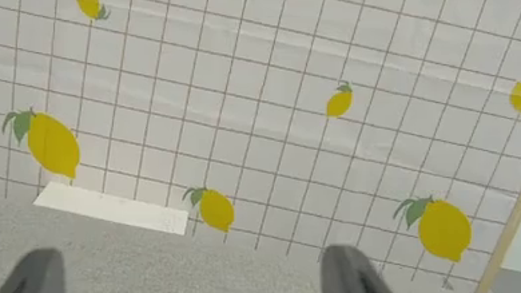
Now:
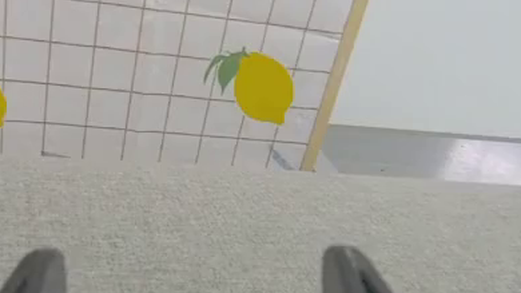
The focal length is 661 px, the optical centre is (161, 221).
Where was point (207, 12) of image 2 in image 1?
[404, 165]
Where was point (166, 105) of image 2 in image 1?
[359, 232]
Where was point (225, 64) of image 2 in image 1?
[413, 207]
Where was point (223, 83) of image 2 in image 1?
[409, 221]
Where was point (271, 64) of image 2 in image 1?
[453, 211]
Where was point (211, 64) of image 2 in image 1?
[401, 205]
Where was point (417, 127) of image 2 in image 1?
out of view
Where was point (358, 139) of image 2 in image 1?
out of view
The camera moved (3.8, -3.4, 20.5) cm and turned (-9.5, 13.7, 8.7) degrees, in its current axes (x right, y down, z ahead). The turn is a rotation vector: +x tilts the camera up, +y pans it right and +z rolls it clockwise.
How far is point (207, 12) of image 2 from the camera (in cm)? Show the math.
Same point in image 1: (404, 165)
Lens distortion: small
Without the rotation = (404, 165) rotated by (9.5, -13.7, -8.7) degrees = (222, 34)
Parallax in y = 34 - 12 = 22 px
Pixels from centre = 34 - 221 = -187 px
Depth = (focal length * move down - pixels from centre * move ahead) / parallax = (661 * (-3.4) - (-187) * 20.5) / 22 = (-2247.4 - (-3833.5)) / 22 = 1586.1 / 22 = 72.1 cm
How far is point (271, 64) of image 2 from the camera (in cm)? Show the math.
Same point in image 1: (453, 211)
Lens distortion: small
Without the rotation = (453, 211) rotated by (9.5, -13.7, -8.7) degrees = (271, 74)
Parallax in y = 74 - 64 = 10 px
Pixels from centre = 74 - 221 = -147 px
Depth = (focal length * move down - pixels from centre * move ahead) / parallax = (661 * (-3.4) - (-147) * 20.5) / 10 = (-2247.4 - (-3013.5)) / 10 = 766.1 / 10 = 76.6 cm
